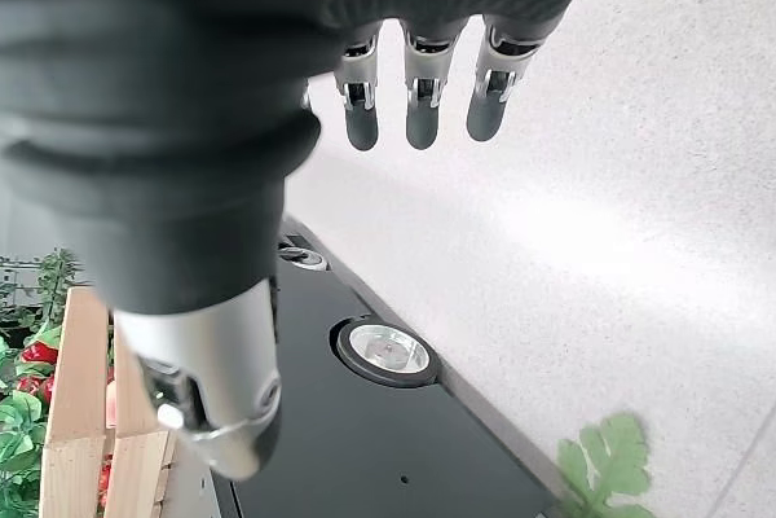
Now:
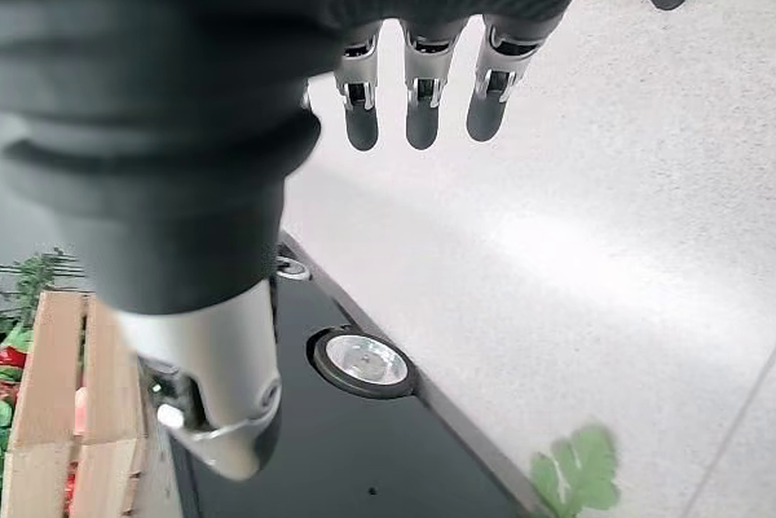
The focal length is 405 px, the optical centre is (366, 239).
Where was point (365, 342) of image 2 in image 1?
[387, 332]
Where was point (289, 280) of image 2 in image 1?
[306, 270]
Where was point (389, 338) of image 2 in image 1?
[411, 327]
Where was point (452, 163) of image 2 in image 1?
[471, 150]
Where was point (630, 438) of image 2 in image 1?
[664, 425]
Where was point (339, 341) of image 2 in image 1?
[361, 330]
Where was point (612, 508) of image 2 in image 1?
[643, 493]
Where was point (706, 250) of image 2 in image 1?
[745, 234]
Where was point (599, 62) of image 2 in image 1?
[629, 39]
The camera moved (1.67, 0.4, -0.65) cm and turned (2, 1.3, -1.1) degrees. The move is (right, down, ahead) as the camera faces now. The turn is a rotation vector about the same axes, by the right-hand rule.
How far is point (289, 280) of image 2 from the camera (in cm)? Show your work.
In image 1: (306, 270)
Lens distortion: small
Corrected for the turn = (306, 270) rotated by (-2, -1.3, 1.1) degrees = (296, 283)
Parallax in x = 296 − 289 = 7 px, too small to triangulate
Depth by eye ≈ 84.8 cm
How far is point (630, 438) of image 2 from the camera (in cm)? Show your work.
In image 1: (664, 425)
Lens distortion: small
Corrected for the turn = (664, 425) rotated by (-2, -1.3, 1.1) degrees = (651, 445)
Parallax in x = 651 − 630 = 21 px
Pixels from centre = 651 − 366 = 285 px
Depth = (focal length × move right − pixels from centre × move ahead) ÷ parallax = (405 × 1.67 − 285 × (-0.65)) ÷ 21 = (676.35 − (-185.25)) ÷ 21 = 861.6 ÷ 21 = 41.0 cm
